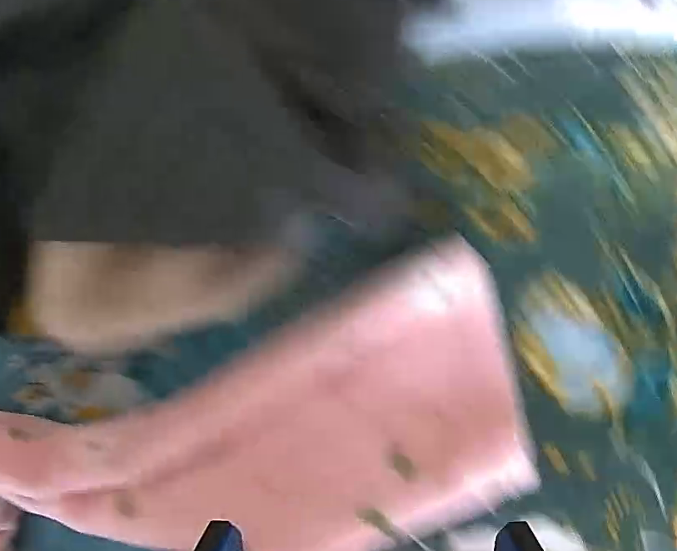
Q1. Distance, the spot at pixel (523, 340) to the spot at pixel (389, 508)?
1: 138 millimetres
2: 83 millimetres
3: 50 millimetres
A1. 1

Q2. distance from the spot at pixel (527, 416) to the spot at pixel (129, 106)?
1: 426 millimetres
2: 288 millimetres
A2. 2

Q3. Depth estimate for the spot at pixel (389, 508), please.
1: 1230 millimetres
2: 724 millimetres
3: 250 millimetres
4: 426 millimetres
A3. 3

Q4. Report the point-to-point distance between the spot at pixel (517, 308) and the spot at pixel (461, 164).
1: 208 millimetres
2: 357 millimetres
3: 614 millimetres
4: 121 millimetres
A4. 4

